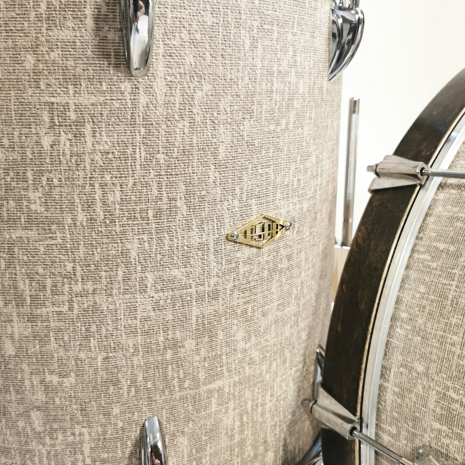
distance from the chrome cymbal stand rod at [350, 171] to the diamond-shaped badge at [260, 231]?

0.285 m

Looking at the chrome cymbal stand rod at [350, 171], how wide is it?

0.010 m

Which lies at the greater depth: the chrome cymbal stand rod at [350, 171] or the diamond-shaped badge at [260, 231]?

the chrome cymbal stand rod

